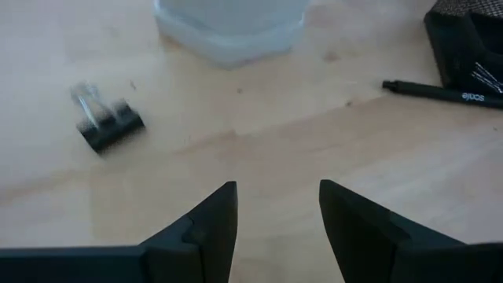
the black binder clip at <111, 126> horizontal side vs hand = left
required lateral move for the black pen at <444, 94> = right
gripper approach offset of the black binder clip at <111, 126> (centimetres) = 4.8
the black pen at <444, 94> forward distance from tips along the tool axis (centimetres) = 10.5
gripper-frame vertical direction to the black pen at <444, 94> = up
